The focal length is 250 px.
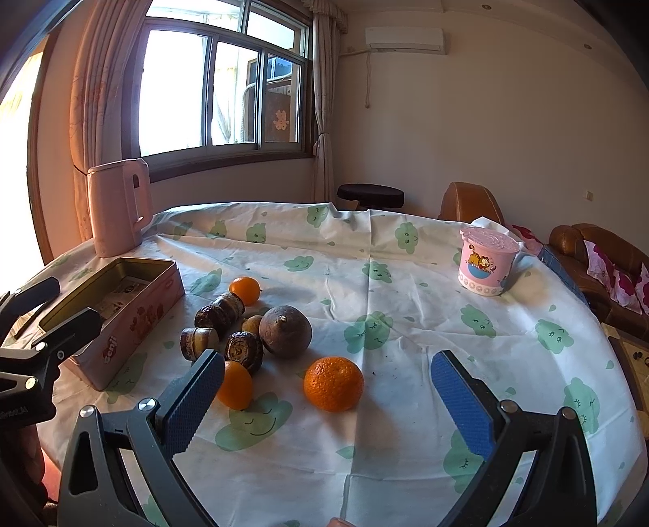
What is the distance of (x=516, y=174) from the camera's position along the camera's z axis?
5.503 ft

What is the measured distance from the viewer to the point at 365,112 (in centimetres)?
209.7

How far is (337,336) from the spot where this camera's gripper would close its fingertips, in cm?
12.8

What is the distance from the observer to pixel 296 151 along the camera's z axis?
6.786ft

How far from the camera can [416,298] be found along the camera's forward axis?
1.054 ft

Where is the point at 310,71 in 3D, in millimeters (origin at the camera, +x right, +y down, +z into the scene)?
(-166, -2014, 1776)

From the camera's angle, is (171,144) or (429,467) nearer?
(429,467)

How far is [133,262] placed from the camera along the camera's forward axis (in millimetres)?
311

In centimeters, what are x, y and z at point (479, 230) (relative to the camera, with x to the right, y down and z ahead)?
(25.1, -8.1, 35.1)

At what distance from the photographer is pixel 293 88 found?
1858 mm

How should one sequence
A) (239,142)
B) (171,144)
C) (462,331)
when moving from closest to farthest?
(462,331)
(171,144)
(239,142)

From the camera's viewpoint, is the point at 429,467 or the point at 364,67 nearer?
the point at 429,467

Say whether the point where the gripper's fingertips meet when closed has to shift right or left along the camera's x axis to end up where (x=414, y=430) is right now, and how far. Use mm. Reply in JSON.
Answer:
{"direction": "right", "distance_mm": 66}

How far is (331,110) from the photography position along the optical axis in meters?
2.009

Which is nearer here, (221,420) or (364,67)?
(221,420)

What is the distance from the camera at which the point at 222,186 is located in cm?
146.5

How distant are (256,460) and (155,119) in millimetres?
1594

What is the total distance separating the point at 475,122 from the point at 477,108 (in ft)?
0.520

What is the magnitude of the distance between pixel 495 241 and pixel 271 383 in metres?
0.364

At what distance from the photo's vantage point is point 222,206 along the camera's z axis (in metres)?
0.508

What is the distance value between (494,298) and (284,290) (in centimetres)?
31.6

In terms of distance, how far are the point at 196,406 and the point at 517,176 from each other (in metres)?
2.635

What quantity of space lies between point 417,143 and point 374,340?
7.857ft

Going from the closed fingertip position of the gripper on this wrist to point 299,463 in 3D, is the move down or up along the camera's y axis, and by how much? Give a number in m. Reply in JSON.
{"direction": "down", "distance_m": 0.090}

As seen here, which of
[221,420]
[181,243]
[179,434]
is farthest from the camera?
[181,243]

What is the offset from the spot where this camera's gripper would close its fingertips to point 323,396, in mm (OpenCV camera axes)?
(-4, 47, 35)

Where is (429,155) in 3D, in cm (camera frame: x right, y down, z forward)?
(98.1, -119.3, 202.7)
